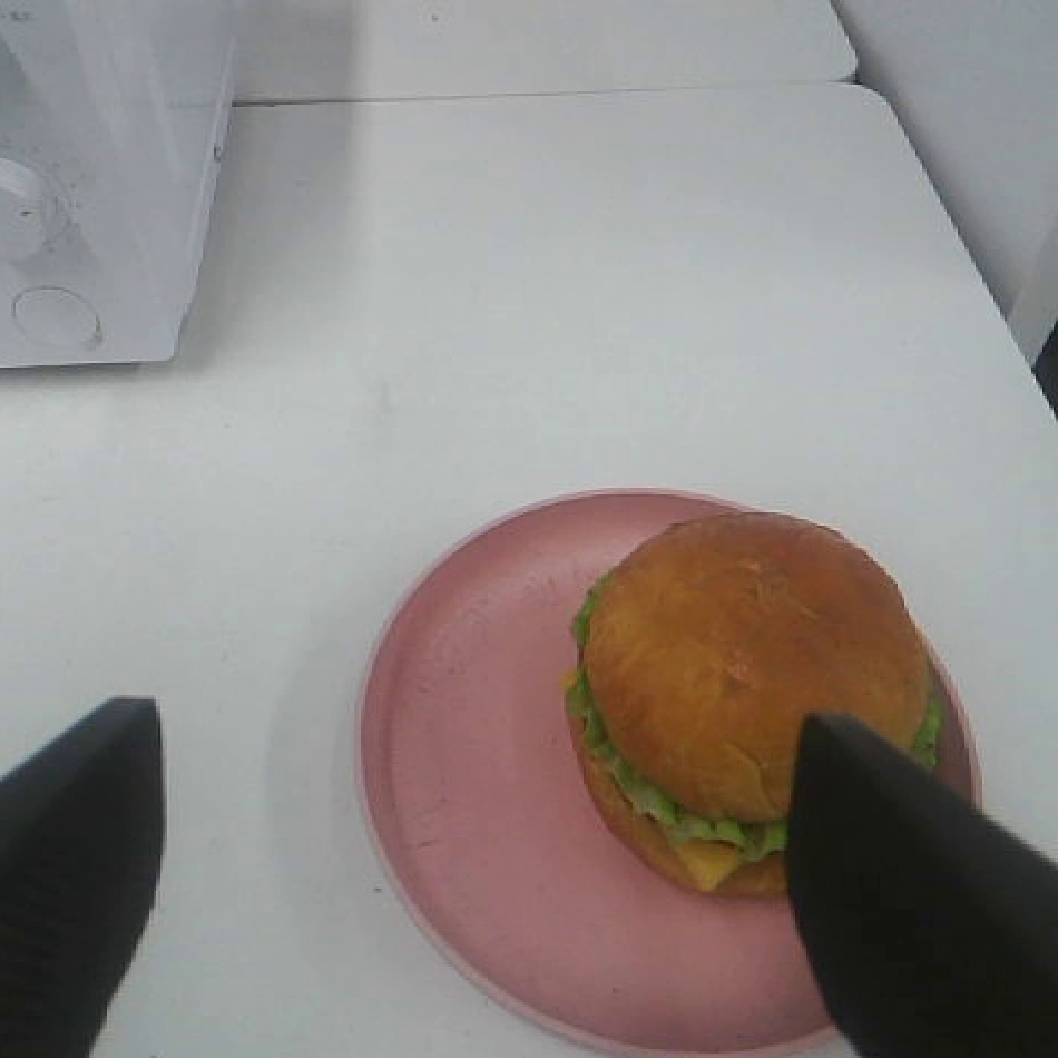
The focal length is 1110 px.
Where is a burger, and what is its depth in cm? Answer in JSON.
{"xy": [733, 671], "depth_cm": 31.3}
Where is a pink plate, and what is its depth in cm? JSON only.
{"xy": [468, 780], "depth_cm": 39.6}
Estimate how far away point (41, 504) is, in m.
0.482
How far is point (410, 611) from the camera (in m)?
0.416
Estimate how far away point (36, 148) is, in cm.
42.9
